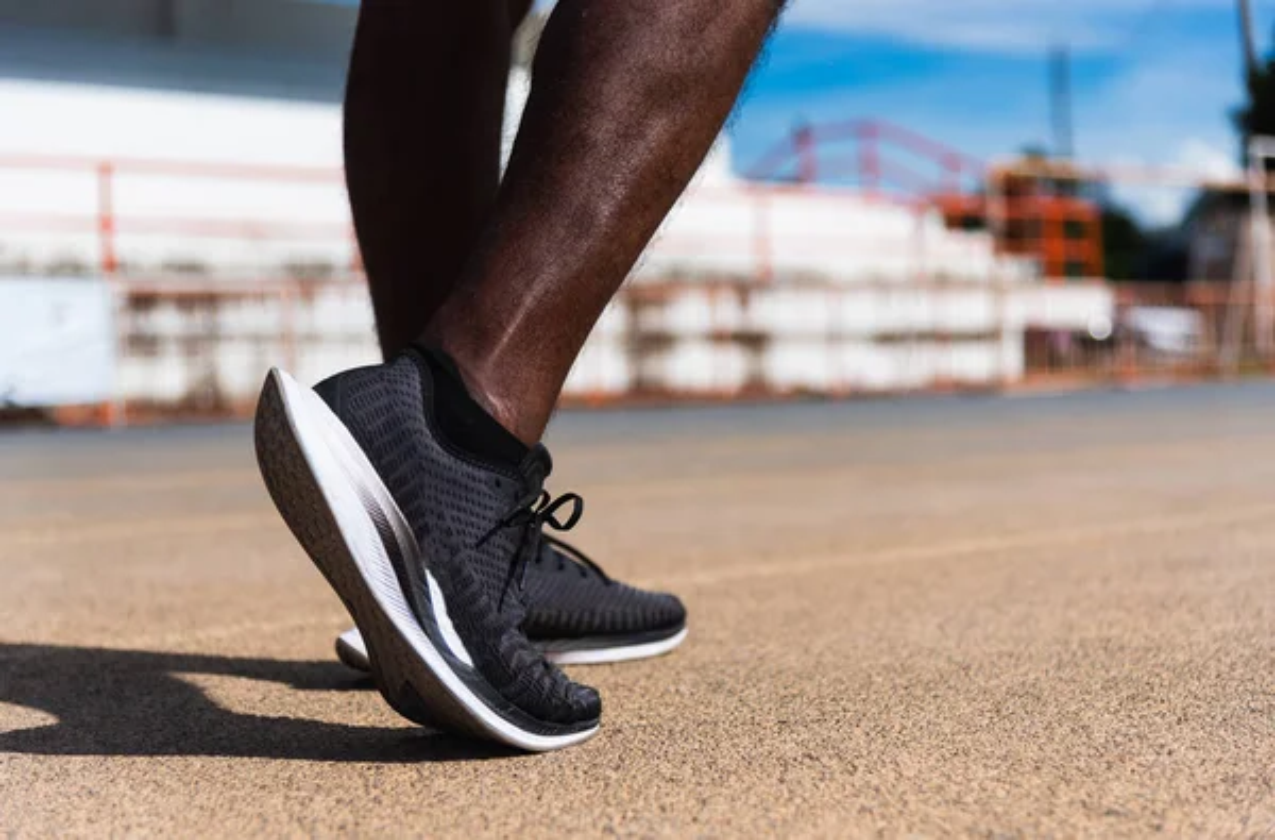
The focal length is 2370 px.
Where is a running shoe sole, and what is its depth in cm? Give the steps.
Location: (370, 579)
Opposite edges: (264, 388), (523, 749)
Size in the image = √((523 - 264)² + (749 - 388)²) = 444 px
Actual size ≈ 25.3 cm
Distance from the camera = focal length × actual size / size in the image = 2370 × 25.3 / 444 = 135.0 cm
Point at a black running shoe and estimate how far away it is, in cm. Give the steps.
Location: (426, 543)
Opposite edges: (336, 377), (545, 747)
Size in the image = √((545 - 336)² + (747 - 377)²) = 425 px
Actual size ≈ 24.7 cm
Distance from the camera = focal length × actual size / size in the image = 2370 × 24.7 / 425 = 137.7 cm
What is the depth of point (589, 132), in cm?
142.4
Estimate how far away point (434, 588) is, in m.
1.38
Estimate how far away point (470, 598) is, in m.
1.39
